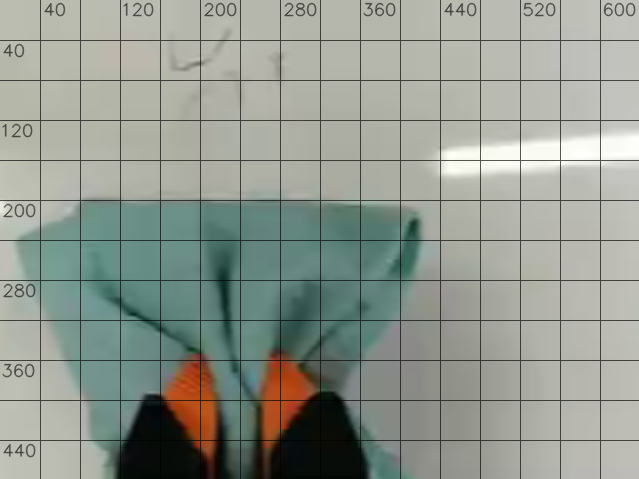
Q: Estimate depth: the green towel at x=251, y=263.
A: 174 mm
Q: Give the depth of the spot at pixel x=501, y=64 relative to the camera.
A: 301 mm
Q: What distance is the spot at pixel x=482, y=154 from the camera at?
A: 288 mm
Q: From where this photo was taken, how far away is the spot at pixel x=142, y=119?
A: 281 mm
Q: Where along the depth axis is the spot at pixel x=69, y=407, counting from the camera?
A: 238 mm
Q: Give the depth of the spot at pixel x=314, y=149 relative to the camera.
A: 282 mm
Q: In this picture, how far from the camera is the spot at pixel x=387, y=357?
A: 258 mm
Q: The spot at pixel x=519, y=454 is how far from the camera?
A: 252 mm
